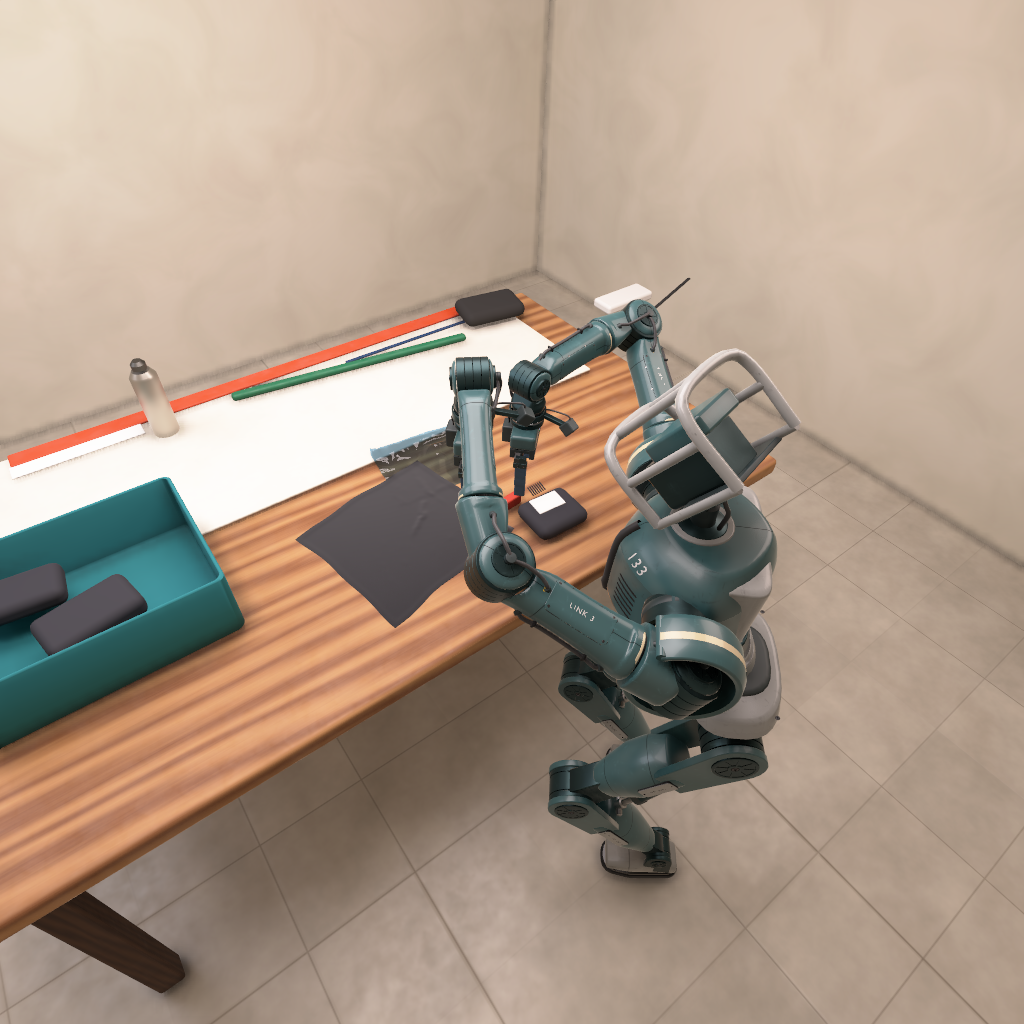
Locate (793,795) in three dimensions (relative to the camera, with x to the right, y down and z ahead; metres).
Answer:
(0.804, 0.809, 1.901)

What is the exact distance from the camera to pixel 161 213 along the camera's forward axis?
276.8 centimetres

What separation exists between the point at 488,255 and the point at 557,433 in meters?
2.434

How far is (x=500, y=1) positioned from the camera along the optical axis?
3.093m

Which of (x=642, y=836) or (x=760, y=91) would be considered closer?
(x=642, y=836)

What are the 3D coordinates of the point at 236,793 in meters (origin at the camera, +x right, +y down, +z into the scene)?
(-0.483, 0.493, 1.167)

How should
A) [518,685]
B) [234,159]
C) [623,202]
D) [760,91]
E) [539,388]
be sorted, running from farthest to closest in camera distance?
[623,202]
[234,159]
[760,91]
[518,685]
[539,388]

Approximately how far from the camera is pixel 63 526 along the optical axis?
1.385 meters

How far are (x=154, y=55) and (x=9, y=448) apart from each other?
171.1 centimetres

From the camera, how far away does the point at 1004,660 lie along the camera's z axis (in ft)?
7.323

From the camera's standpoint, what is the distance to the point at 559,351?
121.6 cm

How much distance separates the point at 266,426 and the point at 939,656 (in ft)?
7.441

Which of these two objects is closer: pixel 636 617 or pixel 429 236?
pixel 636 617

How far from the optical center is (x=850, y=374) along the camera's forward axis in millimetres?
2770

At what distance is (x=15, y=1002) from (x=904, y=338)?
3.336 m

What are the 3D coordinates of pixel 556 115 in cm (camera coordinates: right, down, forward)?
(23.4, -208.8, 350.7)

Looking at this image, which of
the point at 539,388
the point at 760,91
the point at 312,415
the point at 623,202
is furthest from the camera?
the point at 623,202

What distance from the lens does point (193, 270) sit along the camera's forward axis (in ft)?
9.755

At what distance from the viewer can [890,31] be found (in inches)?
85.03

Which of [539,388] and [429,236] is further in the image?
[429,236]

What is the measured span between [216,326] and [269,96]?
3.350 ft

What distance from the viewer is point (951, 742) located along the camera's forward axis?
202.3cm

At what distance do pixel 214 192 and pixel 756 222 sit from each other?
231.1 cm
